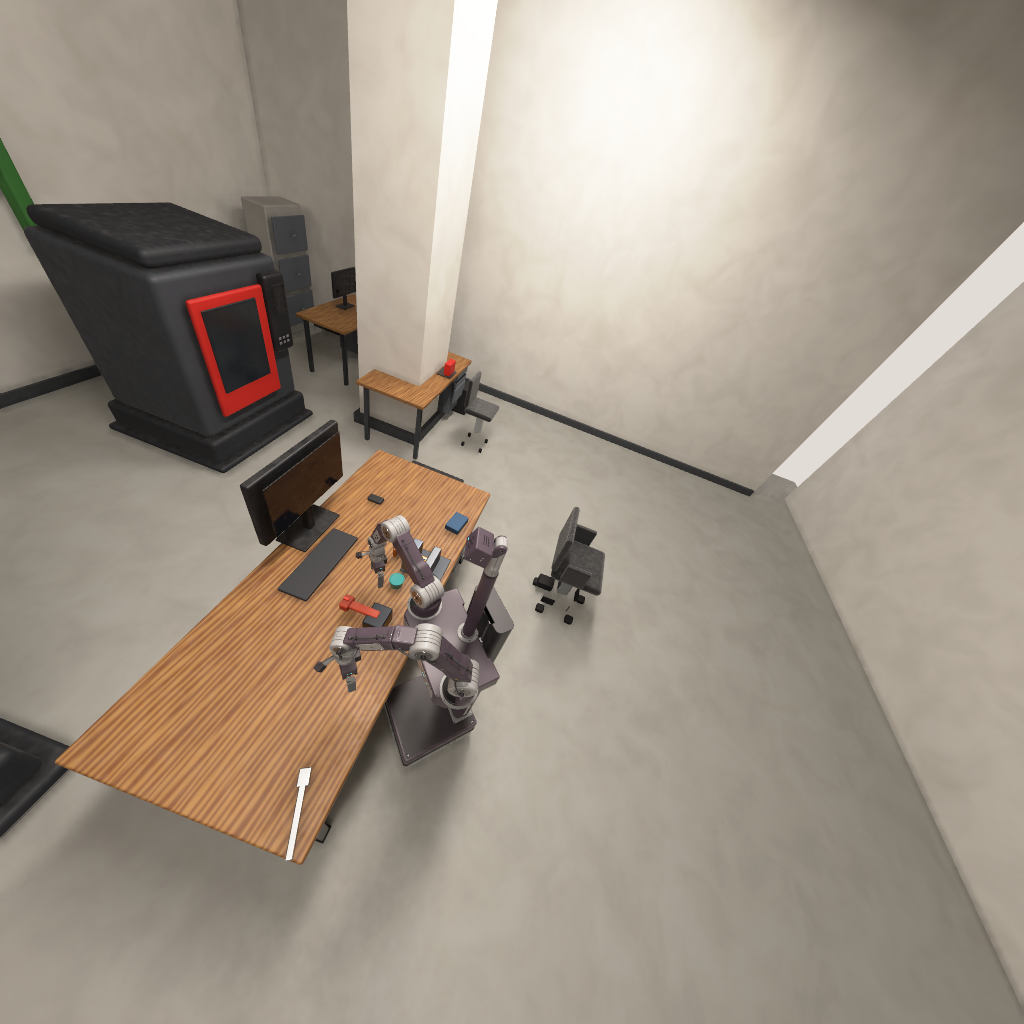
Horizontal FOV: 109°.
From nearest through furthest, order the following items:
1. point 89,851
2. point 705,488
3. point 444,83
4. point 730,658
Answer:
1. point 89,851
2. point 444,83
3. point 730,658
4. point 705,488

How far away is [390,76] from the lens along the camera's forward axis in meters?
2.318

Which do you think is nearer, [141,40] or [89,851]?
[89,851]

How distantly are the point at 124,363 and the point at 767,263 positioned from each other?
5.828m

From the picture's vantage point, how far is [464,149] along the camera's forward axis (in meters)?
2.774

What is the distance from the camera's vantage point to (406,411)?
154.62 inches

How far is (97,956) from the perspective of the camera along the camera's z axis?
143.8cm

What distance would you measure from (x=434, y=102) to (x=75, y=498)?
3.743 meters

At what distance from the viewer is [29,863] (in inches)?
60.82

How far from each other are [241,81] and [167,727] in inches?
240.92

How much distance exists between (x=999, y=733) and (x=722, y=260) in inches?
180.05

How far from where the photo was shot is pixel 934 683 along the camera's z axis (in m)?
3.019

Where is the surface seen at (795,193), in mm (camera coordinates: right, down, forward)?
(2648, -2975, 3390)

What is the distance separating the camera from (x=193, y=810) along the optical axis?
4.076 feet

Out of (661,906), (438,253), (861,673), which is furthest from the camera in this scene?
(861,673)

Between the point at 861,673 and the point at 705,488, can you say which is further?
the point at 705,488

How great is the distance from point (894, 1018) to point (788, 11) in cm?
660.1

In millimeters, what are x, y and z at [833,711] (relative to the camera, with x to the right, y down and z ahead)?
(2787, 1730, 3146)

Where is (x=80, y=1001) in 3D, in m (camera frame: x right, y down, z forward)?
(-1.624, 1.842, 1.365)

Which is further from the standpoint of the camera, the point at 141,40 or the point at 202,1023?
the point at 141,40

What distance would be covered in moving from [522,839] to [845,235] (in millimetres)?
5654

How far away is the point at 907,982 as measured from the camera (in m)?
2.032

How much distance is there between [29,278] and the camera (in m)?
2.957
